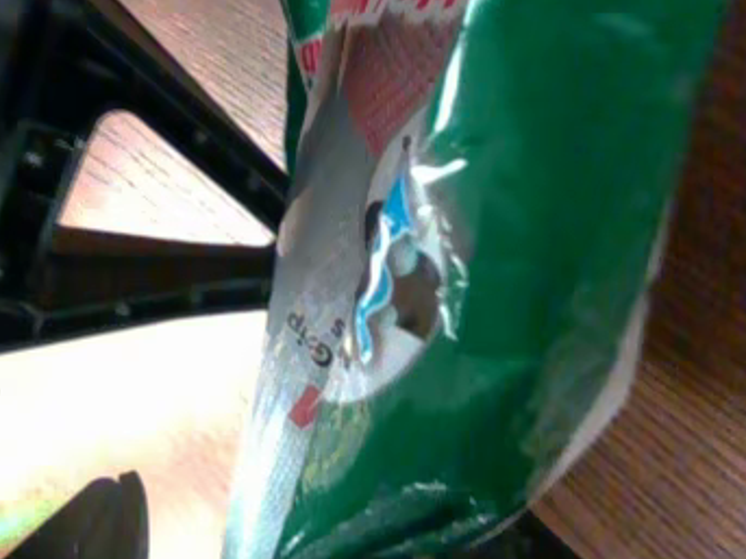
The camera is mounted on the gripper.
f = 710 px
> Gripper-frame vertical error to the green packet at (505,1)? Use a full sentence.
In the gripper's frame, the green packet at (505,1) sits relative to its pointing line, up or down, at 67 millimeters up.
> Which way must you shift to be aligned with the green packet at (505,1): left or right? Use a full sentence.
To reach the green packet at (505,1), the hand has to go right.
